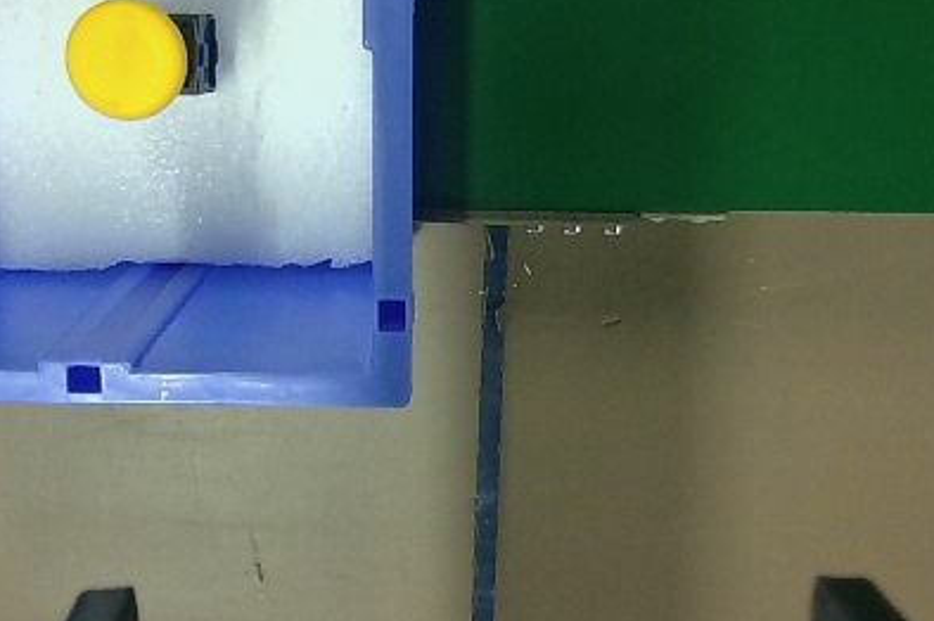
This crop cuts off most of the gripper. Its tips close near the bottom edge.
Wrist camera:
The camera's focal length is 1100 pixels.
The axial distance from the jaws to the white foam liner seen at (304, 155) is 28 cm.
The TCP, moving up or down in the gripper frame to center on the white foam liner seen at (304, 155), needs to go 5 cm up.
